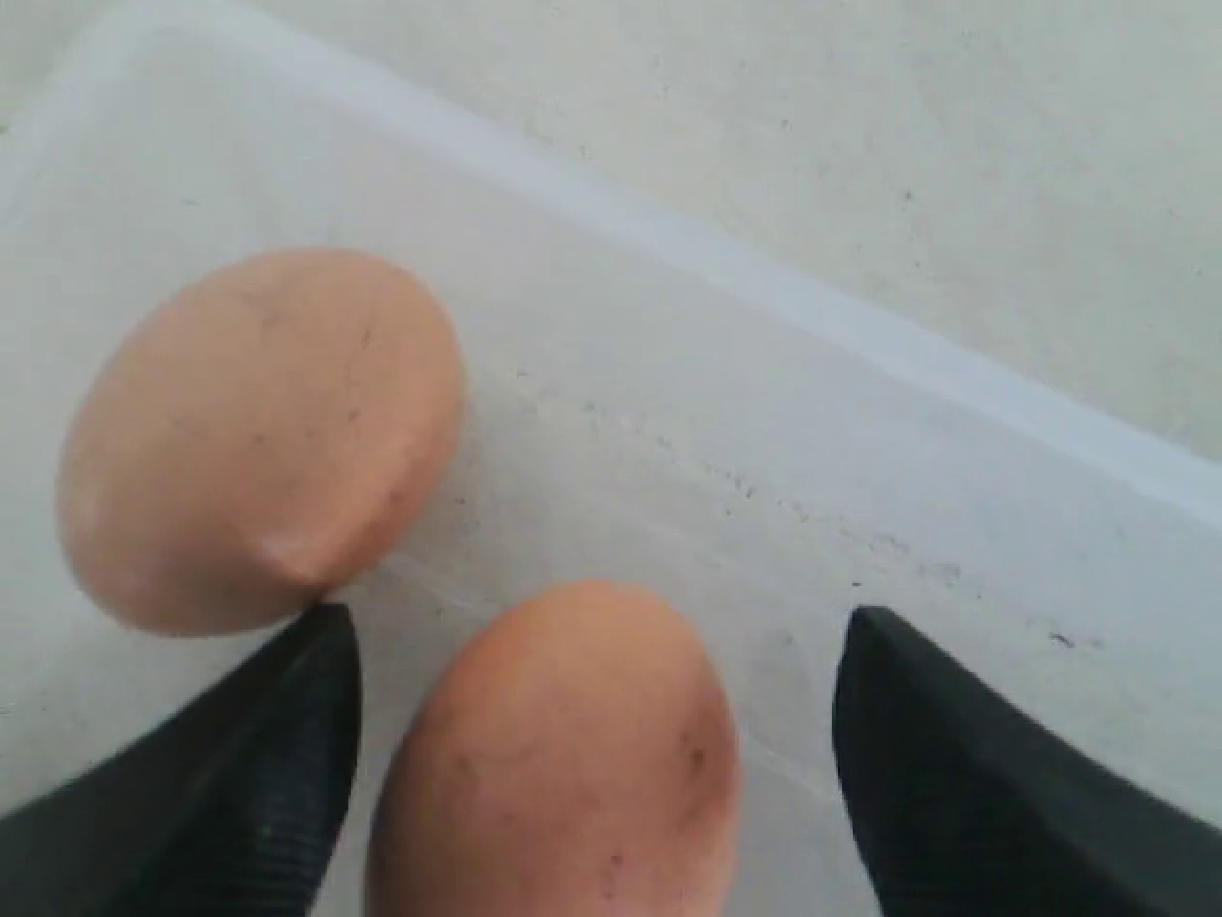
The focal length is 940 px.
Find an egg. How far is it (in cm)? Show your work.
Position in the image: (264, 430)
Opposite edges: (170, 300), (344, 579)
Apparent size = sqrt((344 - 170)^2 + (579 - 300)^2) = 329 px
Real size ≈ 4.3 cm
Depth = focal length * real size / apparent size = 940 * 4.3 / 329 = 12.3 cm
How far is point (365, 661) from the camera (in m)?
0.109
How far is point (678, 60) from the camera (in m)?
0.179
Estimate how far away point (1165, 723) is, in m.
0.153
